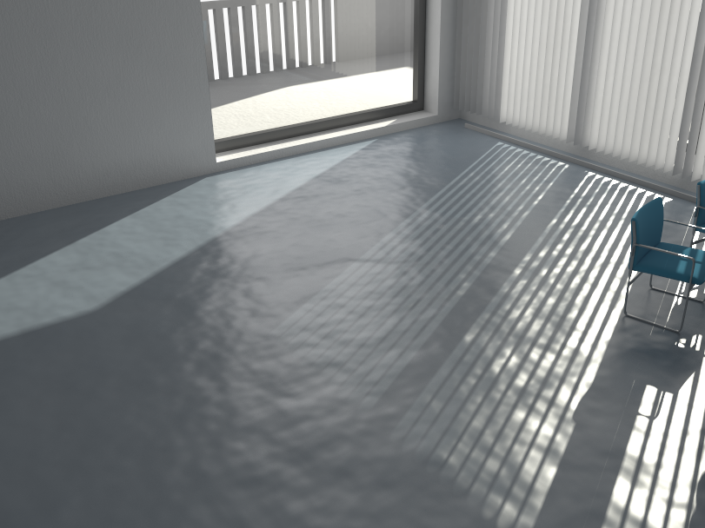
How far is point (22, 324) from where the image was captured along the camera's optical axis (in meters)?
5.28

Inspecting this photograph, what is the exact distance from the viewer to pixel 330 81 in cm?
880

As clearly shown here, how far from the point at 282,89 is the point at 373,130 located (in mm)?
1181

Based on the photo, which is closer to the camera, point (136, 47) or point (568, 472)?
point (568, 472)

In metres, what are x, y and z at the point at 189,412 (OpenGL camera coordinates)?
(-0.91, -0.83, -4.36)

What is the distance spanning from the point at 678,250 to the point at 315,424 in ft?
9.13

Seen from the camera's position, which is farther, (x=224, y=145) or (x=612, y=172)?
(x=224, y=145)

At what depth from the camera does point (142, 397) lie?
4.50 meters

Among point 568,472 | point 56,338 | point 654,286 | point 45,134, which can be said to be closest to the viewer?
point 568,472

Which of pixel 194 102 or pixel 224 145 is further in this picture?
pixel 224 145

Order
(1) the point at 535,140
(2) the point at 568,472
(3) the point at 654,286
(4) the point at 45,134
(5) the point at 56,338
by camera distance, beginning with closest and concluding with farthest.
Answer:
(2) the point at 568,472, (5) the point at 56,338, (3) the point at 654,286, (4) the point at 45,134, (1) the point at 535,140

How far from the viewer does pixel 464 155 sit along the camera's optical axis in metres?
8.36

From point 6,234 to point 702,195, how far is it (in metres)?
5.59

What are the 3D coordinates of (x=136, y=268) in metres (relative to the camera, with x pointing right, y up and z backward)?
(-1.66, -0.04, -6.01)

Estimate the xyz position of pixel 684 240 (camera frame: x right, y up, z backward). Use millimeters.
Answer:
(2756, 198, -6295)

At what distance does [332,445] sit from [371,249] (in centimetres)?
243

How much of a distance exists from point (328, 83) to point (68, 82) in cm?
298

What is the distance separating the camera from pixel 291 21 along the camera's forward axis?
27.1 ft

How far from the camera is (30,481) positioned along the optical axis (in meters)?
3.89

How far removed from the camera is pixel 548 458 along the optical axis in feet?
12.9

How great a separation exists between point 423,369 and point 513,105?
16.4 ft

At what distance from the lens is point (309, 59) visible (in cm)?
854

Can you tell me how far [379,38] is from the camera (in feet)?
29.5
